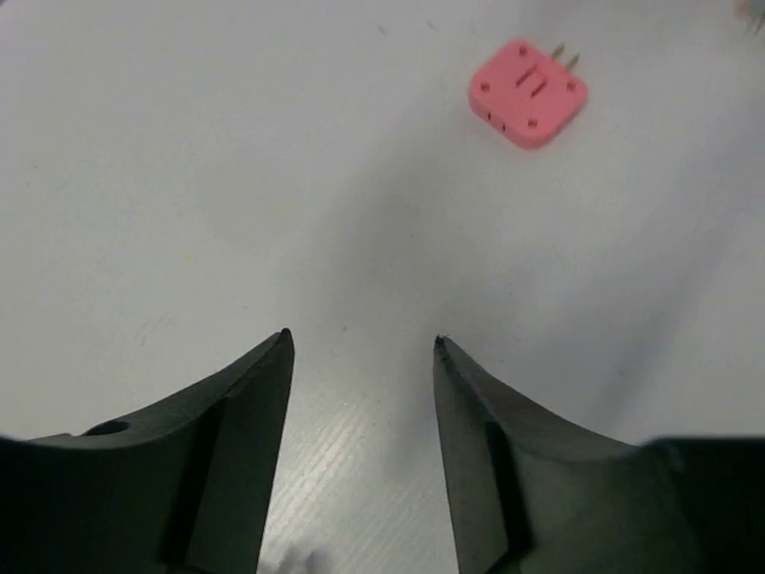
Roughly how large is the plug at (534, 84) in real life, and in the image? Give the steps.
True size ~ 5.7 cm
Endpoints: (493, 126), (557, 62)
Size in pixels = sqrt((557 - 493)**2 + (126 - 62)**2) = 91 px
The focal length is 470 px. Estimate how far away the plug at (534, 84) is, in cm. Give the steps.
Depth = focal length * true size / size in pixels = 470 * 5.7 / 91 = 29.4 cm
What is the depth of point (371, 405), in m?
0.279
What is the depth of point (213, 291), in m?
0.309
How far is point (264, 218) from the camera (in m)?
0.316
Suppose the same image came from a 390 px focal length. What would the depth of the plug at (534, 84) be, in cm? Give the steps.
Depth = focal length * true size / size in pixels = 390 * 5.7 / 91 = 24.4 cm
